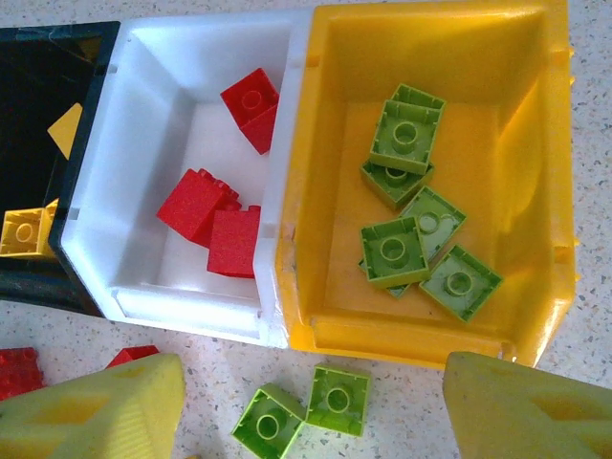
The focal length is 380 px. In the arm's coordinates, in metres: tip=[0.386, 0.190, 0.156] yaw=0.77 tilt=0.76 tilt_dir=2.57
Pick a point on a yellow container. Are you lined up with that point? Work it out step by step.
Yellow container: pixel (411, 339)
Spot straight below the gripper: (356, 354)
Gap right in the picture ≈ 0.029 m
Gap up in the picture ≈ 0.007 m
Picture right, in the arm's axes = (cos(yaw), sin(yaw)) = (cos(0.77), sin(0.77)) = (0.718, 0.696)
Picture up, in the arm's axes = (-sin(yaw), cos(yaw)) = (-0.696, 0.718)
Move = gap right × picture right + gap up × picture up = 0.029 × (0.718, 0.696) + 0.007 × (-0.696, 0.718) = (0.016, 0.025) m
Target = tip + move = (0.386, 0.190) + (0.016, 0.025) = (0.402, 0.215) m
Length of the move = √(0.016² + 0.025²) = 0.030 m
Lined up (within 0.02 m)? 0.030 ≥ 0.02, so no
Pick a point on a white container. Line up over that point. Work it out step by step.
White container: pixel (182, 306)
Spot straight below the gripper: (356, 354)
Gap right in the picture ≈ -0.097 m
Gap up in the picture ≈ 0.026 m
Picture right, in the arm's axes = (cos(yaw), sin(yaw)) = (cos(0.77), sin(0.77)) = (0.718, 0.696)
Picture up, in the arm's axes = (-sin(yaw), cos(yaw)) = (-0.696, 0.718)
Move = gap right × picture right + gap up × picture up = -0.097 × (0.718, 0.696) + 0.026 × (-0.696, 0.718) = (-0.088, -0.049) m
Target = tip + move = (0.386, 0.190) + (-0.088, -0.049) = (0.298, 0.141) m
Length of the move = √((-0.088)² + (-0.049)²) = 0.101 m
Already lined up (within 0.02 m)? 0.101 ≥ 0.02, so no
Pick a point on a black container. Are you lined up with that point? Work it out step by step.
Black container: pixel (38, 124)
Spot straight below the gripper: (356, 354)
Gap right in the picture ≈ -0.243 m
Gap up in the picture ≈ 0.172 m
Picture right, in the arm's axes = (cos(yaw), sin(yaw)) = (cos(0.77), sin(0.77)) = (0.718, 0.696)
Picture up, in the arm's axes = (-sin(yaw), cos(yaw)) = (-0.696, 0.718)
Move = gap right × picture right + gap up × picture up = -0.243 × (0.718, 0.696) + 0.172 × (-0.696, 0.718) = (-0.294, -0.046) m
Target = tip + move = (0.386, 0.190) + (-0.294, -0.046) = (0.092, 0.144) m
Length of the move = √((-0.294)² + (-0.046)²) = 0.298 m
Lined up (within 0.02 m)? 0.298 ≥ 0.02, so no
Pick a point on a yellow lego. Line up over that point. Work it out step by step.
Yellow lego: pixel (21, 234)
Spot straight below the gripper: (356, 354)
Gap right in the picture ≈ -0.225 m
Gap up in the picture ≈ 0.077 m
Picture right, in the arm's axes = (cos(yaw), sin(yaw)) = (cos(0.77), sin(0.77)) = (0.718, 0.696)
Picture up, in the arm's axes = (-sin(yaw), cos(yaw)) = (-0.696, 0.718)
Move = gap right × picture right + gap up × picture up = -0.225 × (0.718, 0.696) + 0.077 × (-0.696, 0.718) = (-0.215, -0.101) m
Target = tip + move = (0.386, 0.190) + (-0.215, -0.101) = (0.171, 0.089) m
Length of the move = √((-0.215)² + (-0.101)²) = 0.238 m
Already lined up (within 0.02 m)? 0.238 ≥ 0.02, so no
